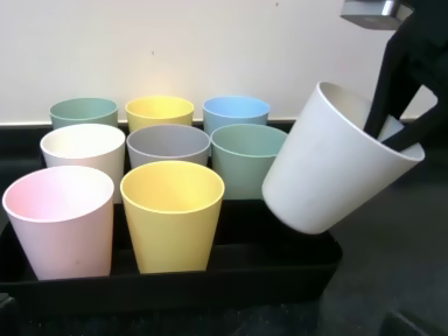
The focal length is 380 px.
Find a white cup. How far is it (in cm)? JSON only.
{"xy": [327, 162], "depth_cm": 22.2}
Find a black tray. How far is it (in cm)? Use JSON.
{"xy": [165, 291], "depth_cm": 27.8}
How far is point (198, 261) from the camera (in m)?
0.285
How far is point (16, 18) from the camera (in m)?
0.429
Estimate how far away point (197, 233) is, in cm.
26.6
